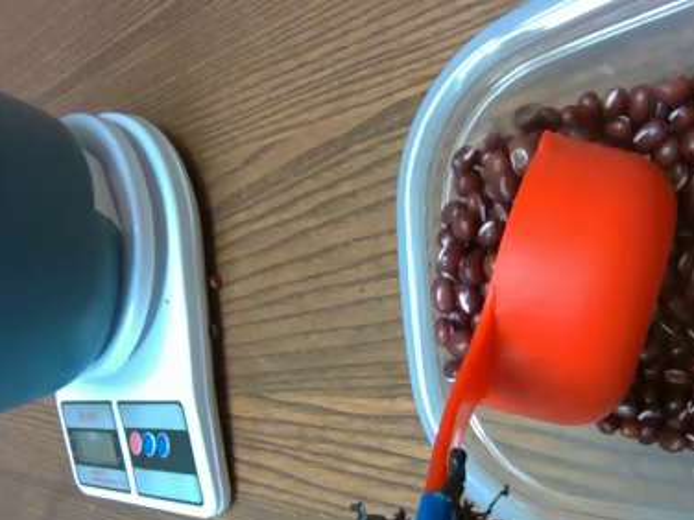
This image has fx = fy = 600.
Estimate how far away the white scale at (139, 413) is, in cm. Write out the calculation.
Actual size ~ 21.2 cm
Edges: (106, 113), (149, 505)
Size in the image = sqrt((149 - 106)**2 + (505 - 113)**2) = 394 px
Depth = focal length * actual size / size in the image = 600 * 21.2 / 394 = 32.3 cm
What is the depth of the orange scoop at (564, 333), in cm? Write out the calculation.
Actual size ~ 3.3 cm
Edges: (485, 307), (637, 358)
Size in the image = sqrt((637 - 485)**2 + (358 - 307)**2) = 160 px
Depth = focal length * actual size / size in the image = 600 * 3.3 / 160 = 12.4 cm
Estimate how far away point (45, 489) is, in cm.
45.2
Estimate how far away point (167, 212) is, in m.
0.294
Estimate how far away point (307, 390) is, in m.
0.276
